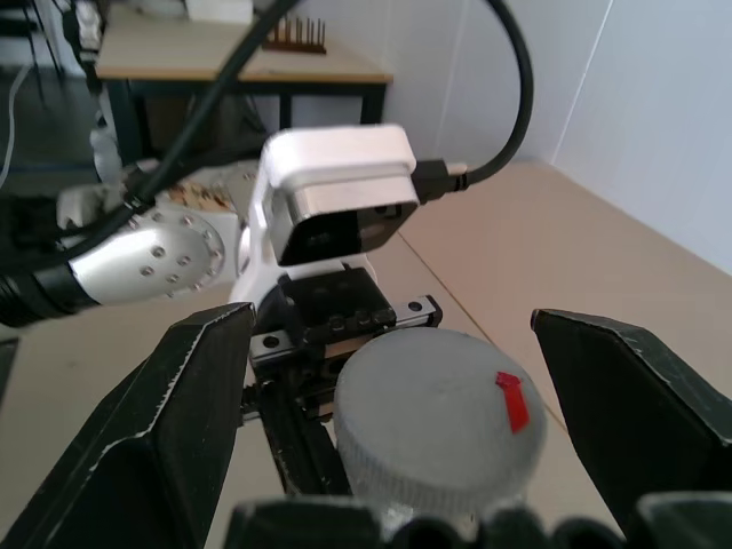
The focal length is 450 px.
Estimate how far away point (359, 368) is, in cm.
11.1
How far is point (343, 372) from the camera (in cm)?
11.5
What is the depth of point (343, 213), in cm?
12.7
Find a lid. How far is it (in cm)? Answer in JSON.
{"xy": [442, 430], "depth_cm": 9.4}
